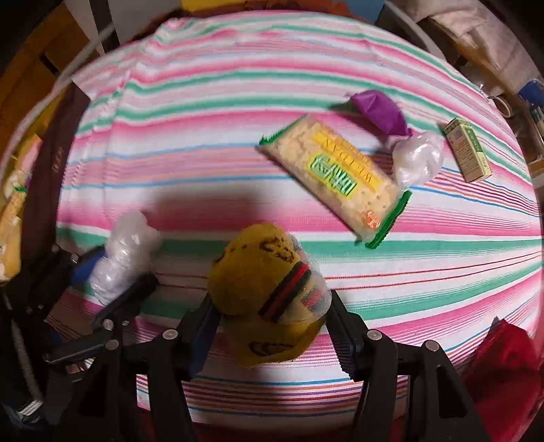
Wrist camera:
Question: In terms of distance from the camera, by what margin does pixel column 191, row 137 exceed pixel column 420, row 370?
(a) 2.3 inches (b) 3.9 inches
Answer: b

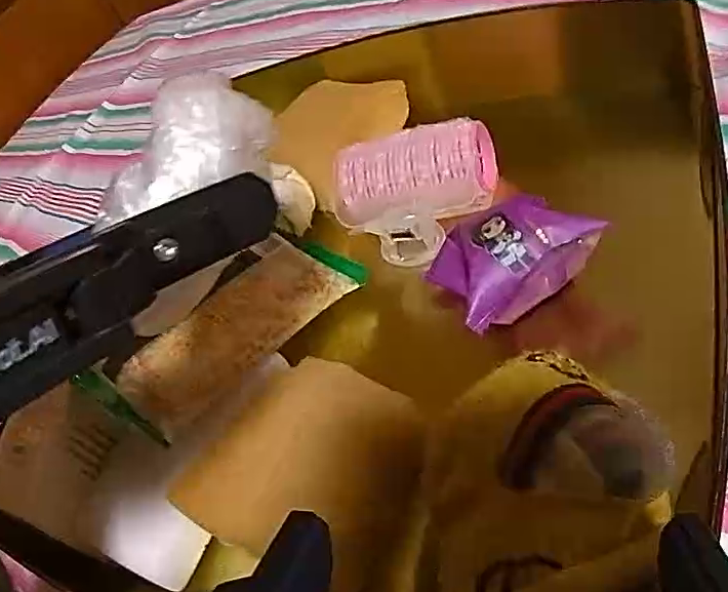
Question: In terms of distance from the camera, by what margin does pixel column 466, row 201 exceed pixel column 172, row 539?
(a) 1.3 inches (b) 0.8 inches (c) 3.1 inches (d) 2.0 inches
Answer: d

